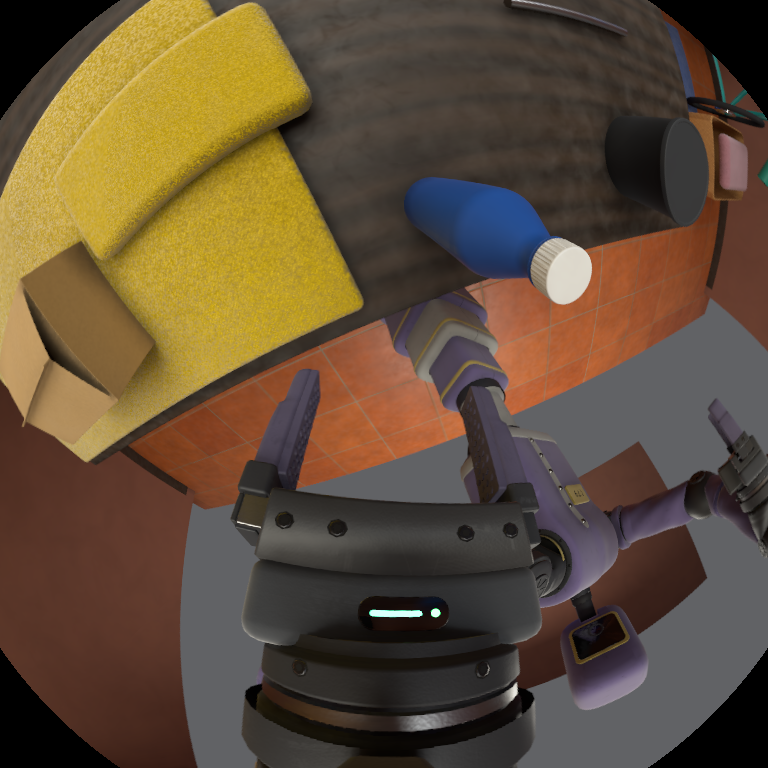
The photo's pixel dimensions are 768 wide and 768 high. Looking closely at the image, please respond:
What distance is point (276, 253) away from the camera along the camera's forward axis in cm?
30.2

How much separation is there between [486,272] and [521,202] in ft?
0.197

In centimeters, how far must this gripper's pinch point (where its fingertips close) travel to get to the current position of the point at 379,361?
144.4

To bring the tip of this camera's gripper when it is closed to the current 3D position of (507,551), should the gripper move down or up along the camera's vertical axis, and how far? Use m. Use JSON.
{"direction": "down", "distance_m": 0.039}

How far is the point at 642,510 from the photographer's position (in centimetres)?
31.9

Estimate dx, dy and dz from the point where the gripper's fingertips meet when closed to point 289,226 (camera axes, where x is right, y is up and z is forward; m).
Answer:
(-0.116, 0.189, 0.152)

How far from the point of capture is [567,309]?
4.914ft

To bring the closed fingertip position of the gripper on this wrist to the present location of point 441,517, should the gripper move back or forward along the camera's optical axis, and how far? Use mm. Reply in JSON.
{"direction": "back", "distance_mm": 66}

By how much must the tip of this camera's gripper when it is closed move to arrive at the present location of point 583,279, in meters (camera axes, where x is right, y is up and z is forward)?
(0.108, 0.063, -0.007)

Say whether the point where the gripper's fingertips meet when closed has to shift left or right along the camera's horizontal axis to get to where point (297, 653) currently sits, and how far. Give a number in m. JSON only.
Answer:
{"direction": "left", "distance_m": 0.021}

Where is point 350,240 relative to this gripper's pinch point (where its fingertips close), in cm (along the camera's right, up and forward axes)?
(-4.8, 19.0, 20.1)

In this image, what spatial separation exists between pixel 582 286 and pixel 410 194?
23.9 cm

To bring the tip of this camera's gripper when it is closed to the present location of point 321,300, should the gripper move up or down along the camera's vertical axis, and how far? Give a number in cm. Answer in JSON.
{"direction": "up", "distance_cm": 11.5}

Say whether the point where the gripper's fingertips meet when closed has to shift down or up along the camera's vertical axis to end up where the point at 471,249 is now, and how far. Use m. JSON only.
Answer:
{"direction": "up", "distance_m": 0.098}

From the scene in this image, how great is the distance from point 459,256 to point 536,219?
6.7cm

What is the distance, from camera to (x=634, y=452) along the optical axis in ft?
12.164

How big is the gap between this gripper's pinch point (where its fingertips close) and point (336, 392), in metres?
1.574

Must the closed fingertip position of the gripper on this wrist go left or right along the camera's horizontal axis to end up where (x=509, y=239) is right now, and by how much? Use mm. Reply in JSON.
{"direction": "right", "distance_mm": 73}

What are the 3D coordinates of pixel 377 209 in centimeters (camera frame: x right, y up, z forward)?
(-0.8, 22.0, 30.7)

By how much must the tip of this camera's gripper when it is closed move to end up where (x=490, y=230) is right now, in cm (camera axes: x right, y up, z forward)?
(6.4, 10.3, 2.4)
